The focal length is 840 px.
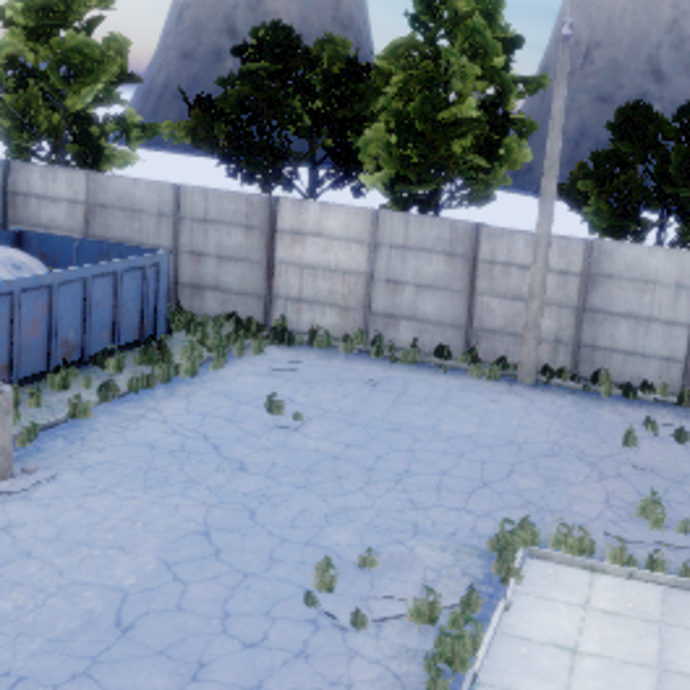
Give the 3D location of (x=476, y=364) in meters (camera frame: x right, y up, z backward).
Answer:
(3.39, -0.46, -20.82)

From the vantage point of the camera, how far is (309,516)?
531 inches

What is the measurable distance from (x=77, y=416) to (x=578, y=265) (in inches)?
460

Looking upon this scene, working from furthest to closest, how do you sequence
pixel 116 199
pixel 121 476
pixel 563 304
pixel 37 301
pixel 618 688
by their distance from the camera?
pixel 116 199 → pixel 563 304 → pixel 37 301 → pixel 121 476 → pixel 618 688

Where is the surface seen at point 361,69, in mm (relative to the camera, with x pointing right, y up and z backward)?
(645, 8965, -26817)

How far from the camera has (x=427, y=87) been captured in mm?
23147

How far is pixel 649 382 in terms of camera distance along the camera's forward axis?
2058 cm

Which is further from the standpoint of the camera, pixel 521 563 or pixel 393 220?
pixel 393 220

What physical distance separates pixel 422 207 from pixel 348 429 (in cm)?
858

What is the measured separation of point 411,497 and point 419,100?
11.0 metres

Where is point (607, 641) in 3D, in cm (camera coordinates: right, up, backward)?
(330, -367, -1034)

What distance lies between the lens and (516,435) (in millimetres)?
17165

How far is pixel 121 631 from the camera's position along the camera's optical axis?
10.6 metres

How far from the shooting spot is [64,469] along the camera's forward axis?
1493 cm

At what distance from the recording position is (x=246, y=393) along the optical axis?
1898 cm

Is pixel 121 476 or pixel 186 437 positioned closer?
pixel 121 476

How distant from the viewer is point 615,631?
1055 centimetres

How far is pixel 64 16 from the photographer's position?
2732 cm

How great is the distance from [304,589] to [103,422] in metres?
6.96

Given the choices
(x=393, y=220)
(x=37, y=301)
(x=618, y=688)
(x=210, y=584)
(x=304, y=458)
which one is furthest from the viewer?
(x=393, y=220)

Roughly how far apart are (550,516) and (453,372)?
26.2ft

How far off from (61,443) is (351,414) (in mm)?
5310

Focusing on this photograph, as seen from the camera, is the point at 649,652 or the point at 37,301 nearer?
the point at 649,652
